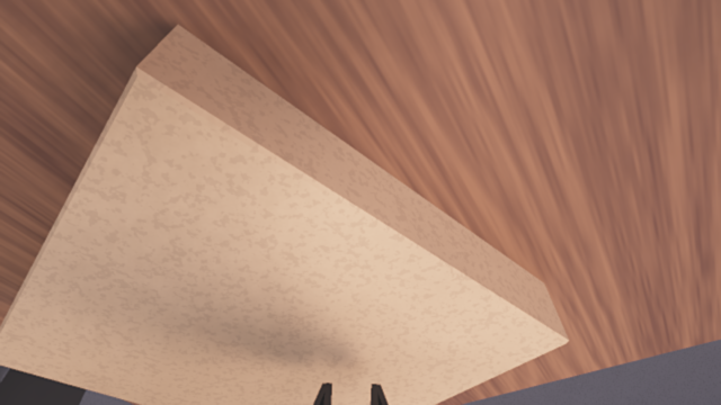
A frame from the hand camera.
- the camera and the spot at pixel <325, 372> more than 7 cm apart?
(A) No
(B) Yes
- B
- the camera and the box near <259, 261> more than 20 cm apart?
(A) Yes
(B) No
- B
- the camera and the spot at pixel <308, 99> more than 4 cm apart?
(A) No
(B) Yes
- B
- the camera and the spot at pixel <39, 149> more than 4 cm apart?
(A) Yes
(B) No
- A
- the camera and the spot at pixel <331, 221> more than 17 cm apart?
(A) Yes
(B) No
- B
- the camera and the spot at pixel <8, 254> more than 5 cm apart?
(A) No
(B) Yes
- B
